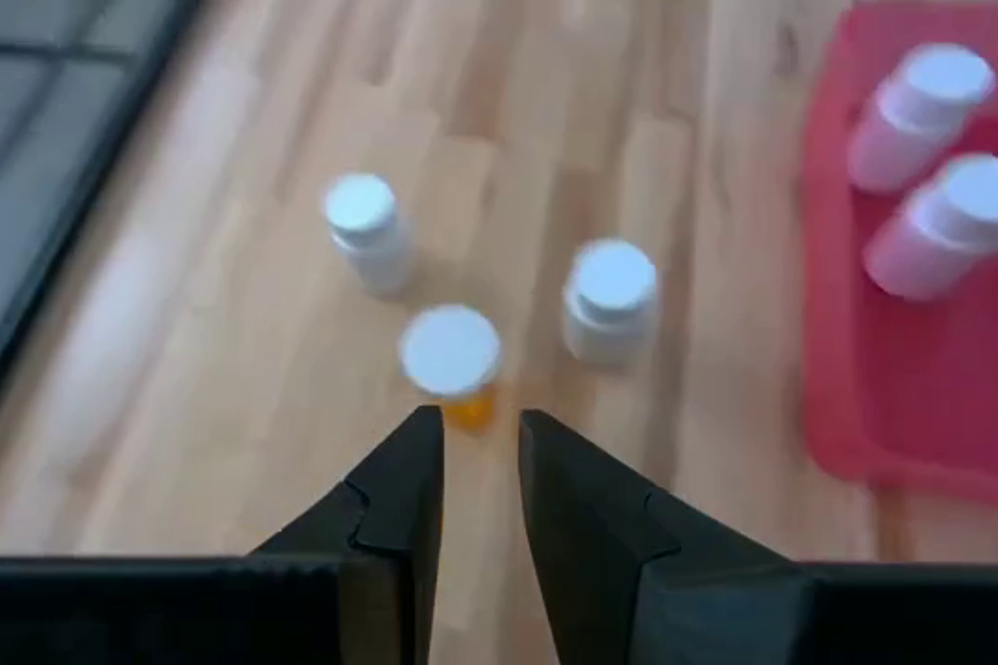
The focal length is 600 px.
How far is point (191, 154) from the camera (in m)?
0.440
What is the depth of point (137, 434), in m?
0.355
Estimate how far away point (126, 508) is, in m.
0.336
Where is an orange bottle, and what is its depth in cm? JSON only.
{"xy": [452, 360], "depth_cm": 27.2}
